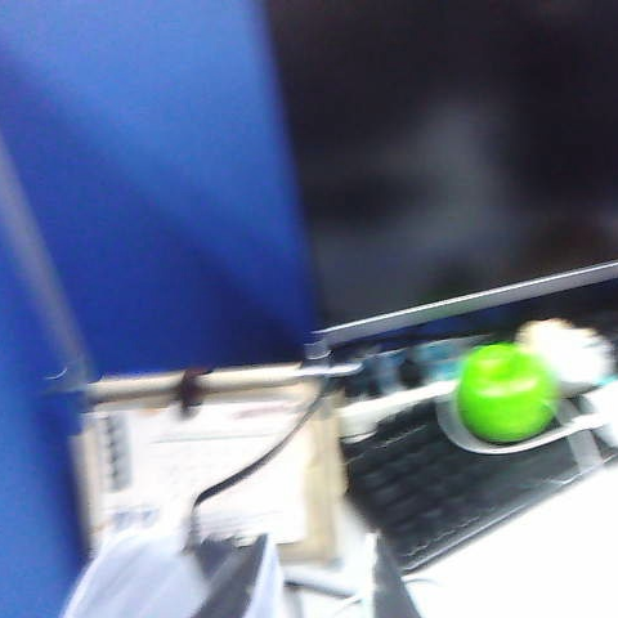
Q1. How far forward until the jaws are level with the desk calendar at (213, 456)?
A1. Approx. 275 millimeters

Q2. Which direction, left or right, aligns the end effector with the desk calendar at (213, 456)?
A2. Left

